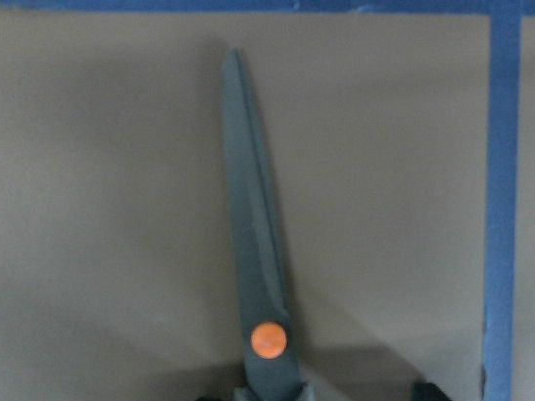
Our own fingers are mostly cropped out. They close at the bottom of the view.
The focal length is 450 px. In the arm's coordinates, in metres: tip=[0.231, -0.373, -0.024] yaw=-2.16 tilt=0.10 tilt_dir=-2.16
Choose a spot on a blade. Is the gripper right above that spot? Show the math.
Blade: pixel (274, 381)
Spot straight below the gripper: (311, 399)
Error right in the picture ≈ -0.015 m
Error up in the picture ≈ 0.017 m
Picture right, in the arm's axes = (cos(yaw), sin(yaw)) = (cos(-2.16), sin(-2.16)) = (-0.556, -0.831)
Picture up, in the arm's axes = (-sin(yaw), cos(yaw)) = (0.831, -0.556)
Move = error right × picture right + error up × picture up = -0.015 × (-0.556, -0.831) + 0.017 × (0.831, -0.556) = (0.022, 0.003) m
Target = tip + move = (0.231, -0.373) + (0.022, 0.003) = (0.253, -0.370) m
Distance to move = √(0.022² + 0.003²) = 0.022 m
Lined up (within 0.02 m)? 0.022 ≥ 0.02, so no
